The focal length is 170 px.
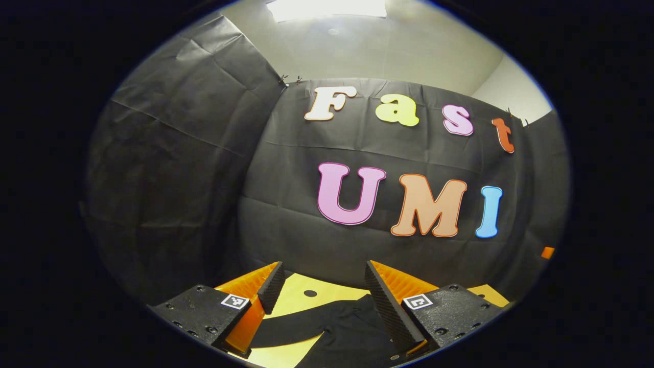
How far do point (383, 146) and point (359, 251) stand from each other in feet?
1.760

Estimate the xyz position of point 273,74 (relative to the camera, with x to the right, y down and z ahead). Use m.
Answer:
(-0.380, -0.887, 0.840)

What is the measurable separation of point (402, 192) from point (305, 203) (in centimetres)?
43.1

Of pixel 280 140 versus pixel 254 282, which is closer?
pixel 254 282

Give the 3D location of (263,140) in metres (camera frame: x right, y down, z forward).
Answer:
(-0.385, -0.312, 0.892)

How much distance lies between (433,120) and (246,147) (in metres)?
0.999

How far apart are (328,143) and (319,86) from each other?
529mm

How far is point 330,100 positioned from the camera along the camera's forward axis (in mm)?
841

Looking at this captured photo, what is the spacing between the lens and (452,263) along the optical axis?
497 mm

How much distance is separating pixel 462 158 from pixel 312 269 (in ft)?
3.024

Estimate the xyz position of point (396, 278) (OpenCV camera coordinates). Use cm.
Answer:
(5.3, 8.0, 9.6)

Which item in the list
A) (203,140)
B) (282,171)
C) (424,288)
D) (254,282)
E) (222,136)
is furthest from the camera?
(282,171)

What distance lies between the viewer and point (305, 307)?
1.295 feet

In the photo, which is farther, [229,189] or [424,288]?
[229,189]

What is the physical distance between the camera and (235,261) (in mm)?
701

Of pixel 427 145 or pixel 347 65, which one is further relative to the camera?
pixel 347 65

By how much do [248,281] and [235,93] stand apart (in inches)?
34.98

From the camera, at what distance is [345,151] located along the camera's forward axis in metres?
0.737

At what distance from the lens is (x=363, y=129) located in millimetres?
734

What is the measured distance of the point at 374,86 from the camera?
2.503ft

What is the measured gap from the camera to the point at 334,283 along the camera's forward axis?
617 mm

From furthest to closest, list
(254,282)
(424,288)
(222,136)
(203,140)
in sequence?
(222,136)
(203,140)
(254,282)
(424,288)

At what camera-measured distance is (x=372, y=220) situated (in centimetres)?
64.0
